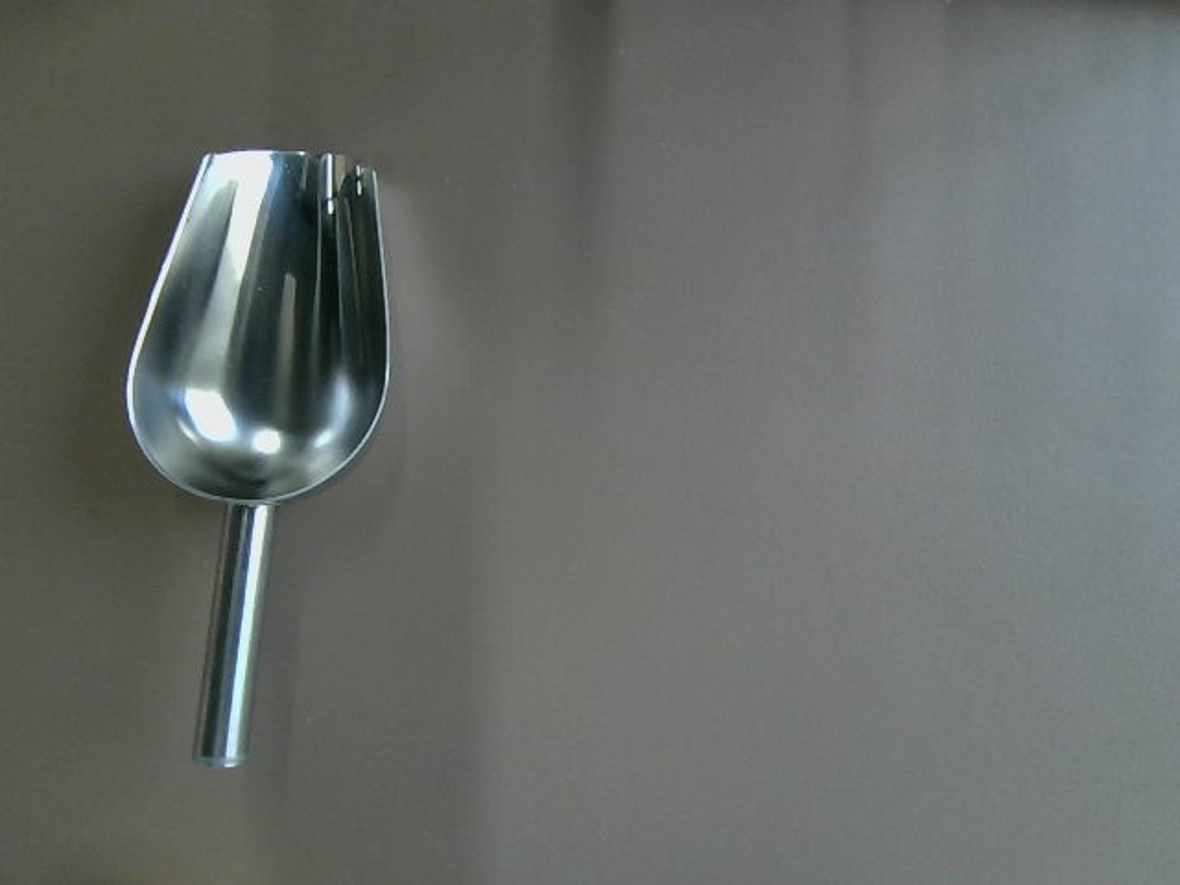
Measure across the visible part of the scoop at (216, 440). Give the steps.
Physical span ≈ 7.7 cm
Edge pixels: (127, 411), (330, 478)
Span in pixels = √((330 − 127)² + (478 − 411)²) = 214 px
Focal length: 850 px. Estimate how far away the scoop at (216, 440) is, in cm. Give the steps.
Distance from the camera = focal length × physical span ÷ span in pixels = 850 × 7.7 ÷ 214 = 30.6 cm
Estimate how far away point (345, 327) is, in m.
0.337
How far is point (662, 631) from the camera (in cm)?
35.7
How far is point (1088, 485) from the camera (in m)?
0.354
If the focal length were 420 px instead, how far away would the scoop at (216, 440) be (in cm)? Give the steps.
Distance from the camera = focal length × physical span ÷ span in pixels = 420 × 7.7 ÷ 214 = 15.1 cm
